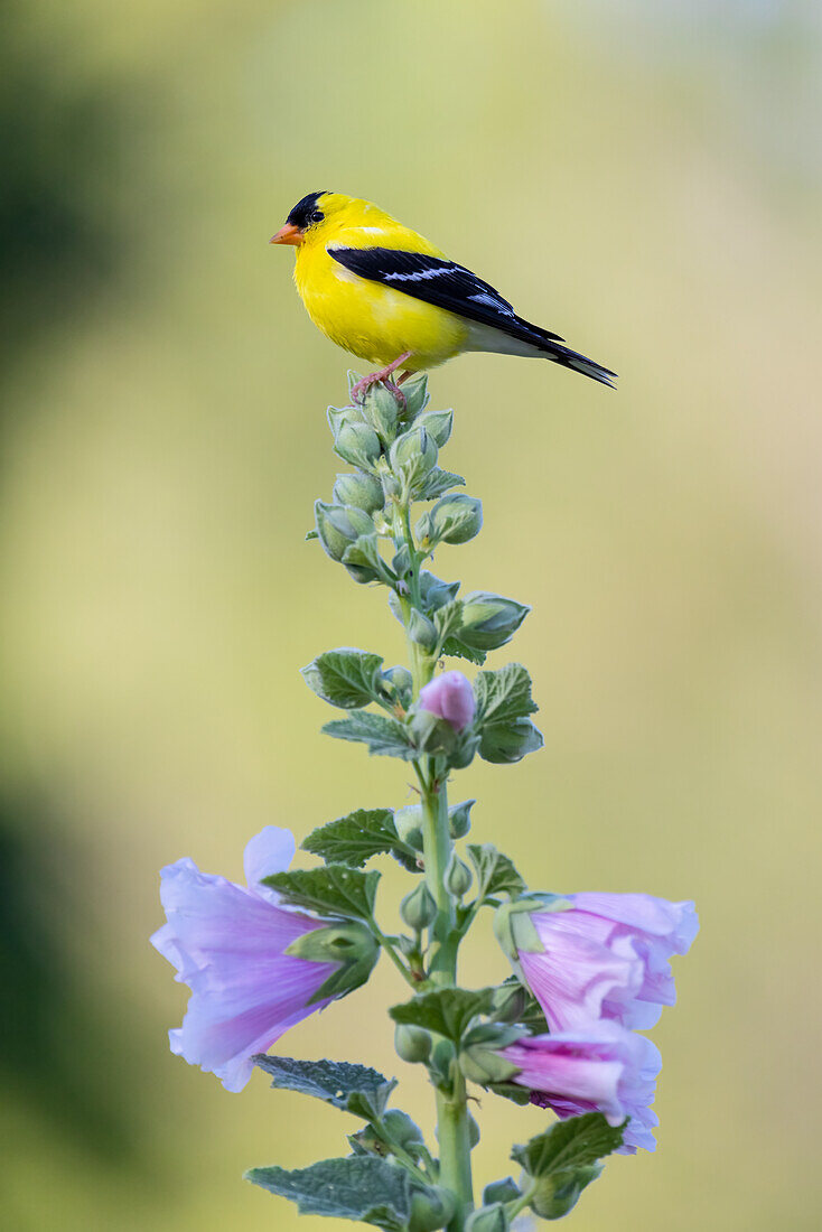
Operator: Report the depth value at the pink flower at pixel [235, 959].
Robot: About 58.6 centimeters
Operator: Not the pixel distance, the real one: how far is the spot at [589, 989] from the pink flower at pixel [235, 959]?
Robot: About 11.2 centimeters
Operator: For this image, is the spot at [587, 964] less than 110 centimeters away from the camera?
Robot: Yes
